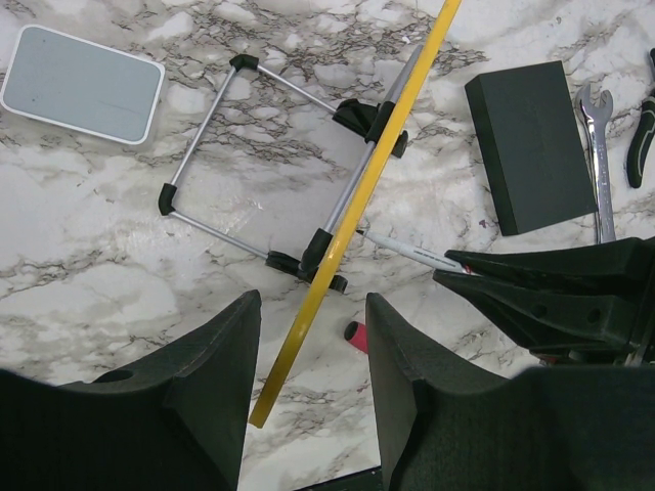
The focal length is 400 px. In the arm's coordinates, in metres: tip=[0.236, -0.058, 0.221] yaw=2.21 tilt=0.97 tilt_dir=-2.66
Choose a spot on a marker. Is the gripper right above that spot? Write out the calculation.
Marker: pixel (440, 263)
Going straight down, the gripper lands at: (312, 301)
Error right in the picture ≈ 0.111 m
Error up in the picture ≈ 0.020 m
Picture right, in the arm's axes = (cos(yaw), sin(yaw)) = (cos(2.21), sin(2.21)) = (-0.597, 0.803)
Picture up, in the arm's axes = (-sin(yaw), cos(yaw)) = (-0.803, -0.597)
Move = error right × picture right + error up × picture up = 0.111 × (-0.597, 0.803) + 0.020 × (-0.803, -0.597) = (-0.082, 0.077) m
Goal = tip + move = (0.236, -0.058) + (-0.082, 0.077) = (0.154, 0.019) m
Distance to move = √((-0.082)² + 0.077²) = 0.112 m
Lined up (within 0.02 m)? 0.112 ≥ 0.02, so no
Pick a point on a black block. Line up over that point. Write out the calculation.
Black block: pixel (522, 107)
Going straight down, the gripper lands at: (312, 301)
Error right in the picture ≈ 0.239 m
Error up in the picture ≈ 0.175 m
Picture right, in the arm's axes = (cos(yaw), sin(yaw)) = (cos(2.21), sin(2.21)) = (-0.597, 0.803)
Picture up, in the arm's axes = (-sin(yaw), cos(yaw)) = (-0.803, -0.597)
Move = error right × picture right + error up × picture up = 0.239 × (-0.597, 0.803) + 0.175 × (-0.803, -0.597) = (-0.283, 0.087) m
Goal = tip + move = (0.236, -0.058) + (-0.283, 0.087) = (-0.047, 0.029) m
Distance to move = √((-0.283)² + 0.087²) = 0.296 m
Lined up before moving (within 0.02 m)? 0.296 ≥ 0.02, so no
